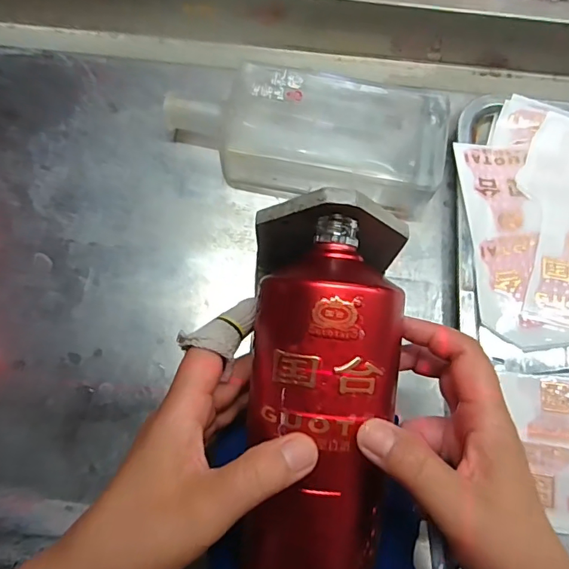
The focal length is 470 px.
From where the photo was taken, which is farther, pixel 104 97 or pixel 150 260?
pixel 104 97

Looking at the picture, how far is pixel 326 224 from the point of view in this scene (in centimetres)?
26.9

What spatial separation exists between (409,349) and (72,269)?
0.878 feet

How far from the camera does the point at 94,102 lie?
0.424m

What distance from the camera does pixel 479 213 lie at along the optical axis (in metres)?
0.381

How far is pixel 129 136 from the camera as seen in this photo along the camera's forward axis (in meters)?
0.413

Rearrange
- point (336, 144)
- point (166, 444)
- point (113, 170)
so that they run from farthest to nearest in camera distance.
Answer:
point (113, 170), point (336, 144), point (166, 444)

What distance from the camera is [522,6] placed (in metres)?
0.419

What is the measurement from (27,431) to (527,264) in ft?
1.335

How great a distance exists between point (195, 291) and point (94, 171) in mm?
140

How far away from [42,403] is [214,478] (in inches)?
7.92

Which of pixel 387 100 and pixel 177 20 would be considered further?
pixel 177 20

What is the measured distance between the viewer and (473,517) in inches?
7.96

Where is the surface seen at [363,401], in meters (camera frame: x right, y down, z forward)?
(0.039, 0.058, 0.231)

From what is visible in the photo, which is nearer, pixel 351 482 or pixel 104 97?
pixel 351 482

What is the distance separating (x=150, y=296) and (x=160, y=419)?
0.163 meters

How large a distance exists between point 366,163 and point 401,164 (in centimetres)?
2.7

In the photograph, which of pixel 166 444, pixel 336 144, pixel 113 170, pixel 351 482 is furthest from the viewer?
pixel 113 170

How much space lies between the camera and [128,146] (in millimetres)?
411

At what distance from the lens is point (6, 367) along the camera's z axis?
1.170ft

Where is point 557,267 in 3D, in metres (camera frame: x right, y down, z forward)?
(0.223, -0.014, 0.382)

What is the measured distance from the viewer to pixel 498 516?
8.11 inches

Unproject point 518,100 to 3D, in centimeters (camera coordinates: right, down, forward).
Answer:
(20.3, -16.0, 40.8)
